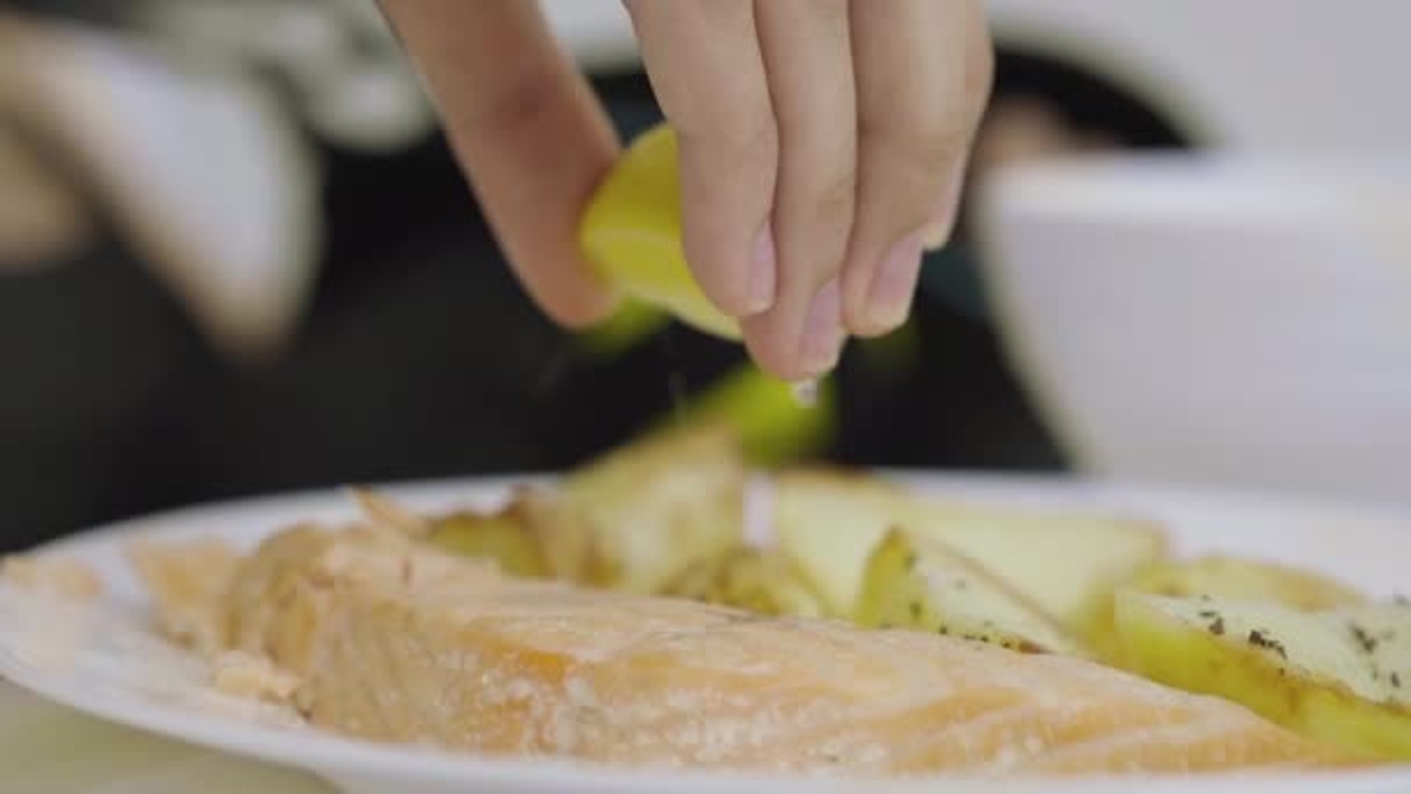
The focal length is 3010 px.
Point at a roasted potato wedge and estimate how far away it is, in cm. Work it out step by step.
Position in the image: (978, 532)
Edges: (778, 518), (1163, 556)
Apparent span = sqrt((1163 - 778)^2 + (556 - 518)^2) = 387 px
Physical span: about 6.9 cm
Depth = focal length * physical span / apparent span = 3010 * 6.9 / 387 = 53.7 cm
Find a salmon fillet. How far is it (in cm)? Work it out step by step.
Position in the image: (695, 679)
Edges: (230, 623), (1344, 762)
Apparent span = sqrt((1344 - 230)^2 + (762 - 623)^2) = 1123 px
Physical span: about 14.3 cm
Depth = focal length * physical span / apparent span = 3010 * 14.3 / 1123 = 38.3 cm
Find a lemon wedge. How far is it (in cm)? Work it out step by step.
Position in the image: (648, 235)
Edges: (620, 159), (697, 328)
Apparent span = sqrt((697 - 620)^2 + (328 - 159)^2) = 186 px
Physical span: about 2.9 cm
Depth = focal length * physical span / apparent span = 3010 * 2.9 / 186 = 46.9 cm
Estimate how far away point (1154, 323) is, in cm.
58.8
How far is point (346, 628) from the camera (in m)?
0.429
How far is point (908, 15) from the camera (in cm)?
39.7
